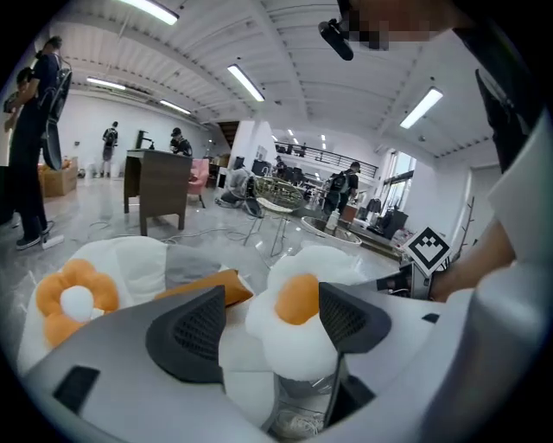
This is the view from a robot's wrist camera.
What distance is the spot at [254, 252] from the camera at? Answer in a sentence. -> The range from the camera to the spot at [254, 252] is 1.28 m.
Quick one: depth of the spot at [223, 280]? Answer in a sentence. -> The image puts the spot at [223, 280] at a depth of 0.41 m.
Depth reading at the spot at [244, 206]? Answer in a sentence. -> From the viewpoint of this photo, the spot at [244, 206] is 2.90 m away.
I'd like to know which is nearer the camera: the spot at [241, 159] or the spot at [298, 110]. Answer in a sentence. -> Of the spot at [241, 159] and the spot at [298, 110], the camera is closer to the spot at [298, 110].
